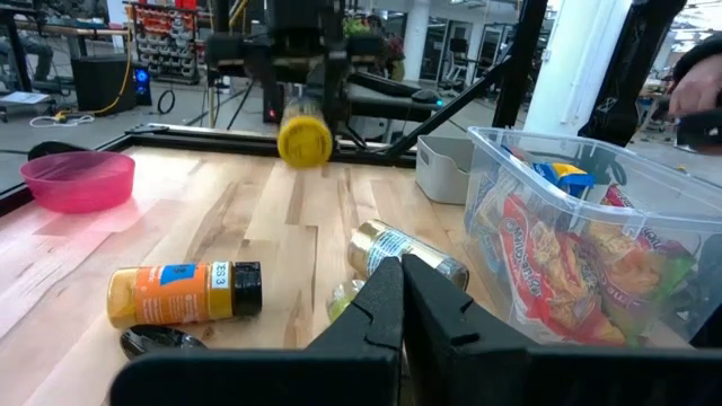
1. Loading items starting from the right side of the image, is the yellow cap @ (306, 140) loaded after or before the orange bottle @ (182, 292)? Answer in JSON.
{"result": "before"}
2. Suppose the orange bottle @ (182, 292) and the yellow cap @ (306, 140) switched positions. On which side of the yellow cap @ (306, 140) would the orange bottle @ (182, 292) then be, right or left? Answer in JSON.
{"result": "right"}
